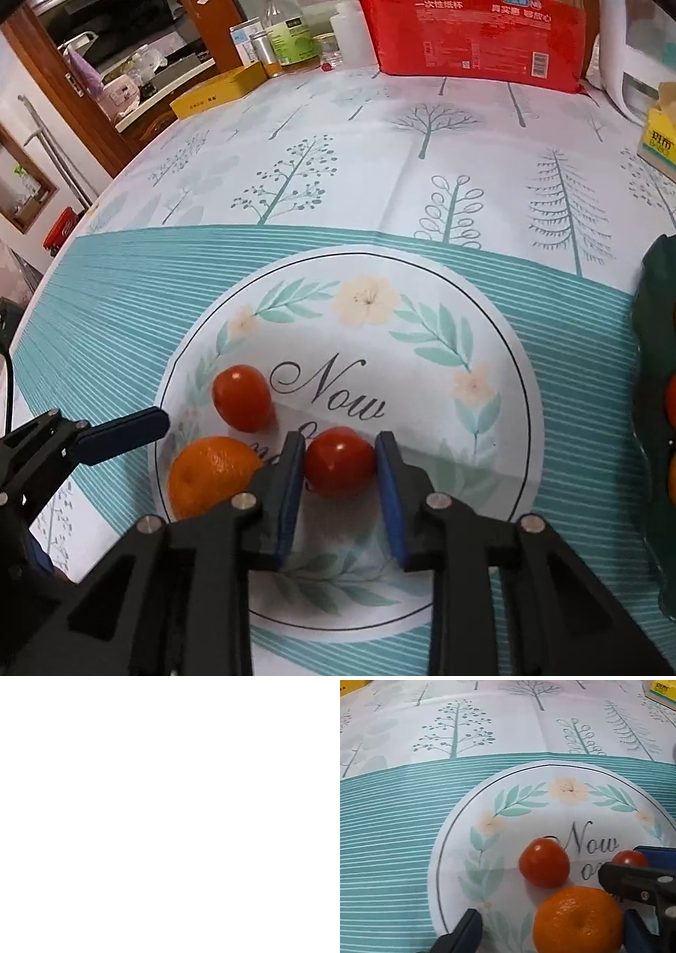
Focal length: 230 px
* **the orange mandarin near [577, 929] depth value:** 3.4 in
* **the point at [622, 716] depth value:** 10.6 in
* **depth margin the point at [425, 697] over the red tomato near [544, 862]:** 6.9 in
* **Euclidean distance the point at [442, 784] to the orange mandarin near [577, 929]:** 5.9 in
* **measured depth of the point at [557, 765]:** 7.8 in
* **camera-to-point at [504, 746] distance:** 8.4 in
* **the point at [606, 896] z distance from camera:** 3.8 in
* **distance from camera to the point at [442, 784]:** 7.3 in
